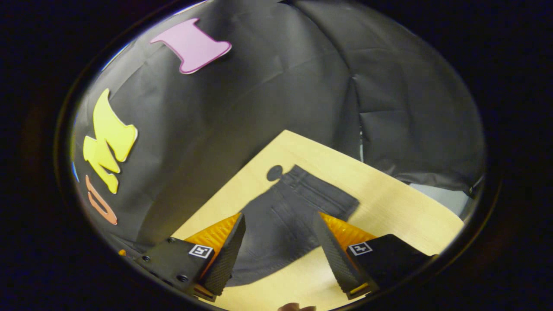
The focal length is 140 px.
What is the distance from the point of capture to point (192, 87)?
11.58 inches

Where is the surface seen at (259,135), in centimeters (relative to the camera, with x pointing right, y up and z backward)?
(-6.6, 9.5, -48.9)

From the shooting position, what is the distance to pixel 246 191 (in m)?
0.39

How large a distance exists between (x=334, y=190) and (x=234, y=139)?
359mm

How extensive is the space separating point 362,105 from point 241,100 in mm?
553

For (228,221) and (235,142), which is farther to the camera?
(235,142)

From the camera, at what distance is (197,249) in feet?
0.20

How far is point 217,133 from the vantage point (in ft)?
1.34

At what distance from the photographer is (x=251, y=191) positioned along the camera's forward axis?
0.38 metres

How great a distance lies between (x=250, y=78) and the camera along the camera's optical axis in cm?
37.4

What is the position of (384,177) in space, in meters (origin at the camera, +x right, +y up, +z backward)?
(0.188, -0.037, -0.189)

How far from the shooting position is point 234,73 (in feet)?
1.12

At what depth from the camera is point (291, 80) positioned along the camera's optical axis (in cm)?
42.8

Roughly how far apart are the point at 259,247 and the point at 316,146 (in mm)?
306

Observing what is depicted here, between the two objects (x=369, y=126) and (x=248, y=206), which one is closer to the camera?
(x=248, y=206)

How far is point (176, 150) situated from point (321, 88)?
0.57m

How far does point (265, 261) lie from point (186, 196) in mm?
412

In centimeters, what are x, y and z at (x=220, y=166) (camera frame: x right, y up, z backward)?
(-20.0, -3.0, -46.2)

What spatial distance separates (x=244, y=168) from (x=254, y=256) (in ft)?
1.14

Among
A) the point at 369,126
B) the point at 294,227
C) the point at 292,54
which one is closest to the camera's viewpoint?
the point at 294,227

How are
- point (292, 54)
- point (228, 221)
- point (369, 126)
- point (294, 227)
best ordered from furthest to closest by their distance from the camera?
point (369, 126), point (292, 54), point (294, 227), point (228, 221)

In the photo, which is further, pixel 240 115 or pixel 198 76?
pixel 240 115

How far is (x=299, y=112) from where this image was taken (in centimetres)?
49.8
